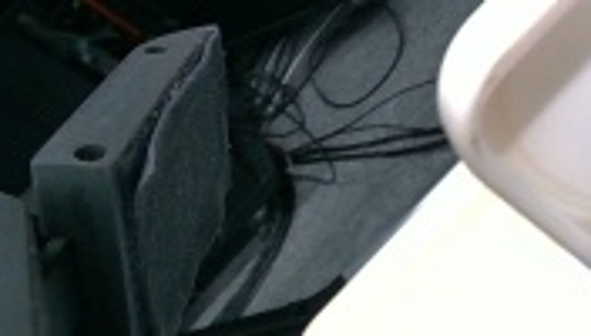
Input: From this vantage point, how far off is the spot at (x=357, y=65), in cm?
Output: About 159.4 centimeters.
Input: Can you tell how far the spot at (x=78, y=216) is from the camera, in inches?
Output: About 3.1 inches.
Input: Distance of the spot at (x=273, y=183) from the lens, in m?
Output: About 1.499 meters.
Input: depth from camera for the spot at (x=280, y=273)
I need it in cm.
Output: About 147.7 centimeters.
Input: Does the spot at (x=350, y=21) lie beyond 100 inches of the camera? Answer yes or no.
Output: No.
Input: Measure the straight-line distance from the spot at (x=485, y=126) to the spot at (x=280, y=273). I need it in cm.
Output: About 139.5 centimeters.
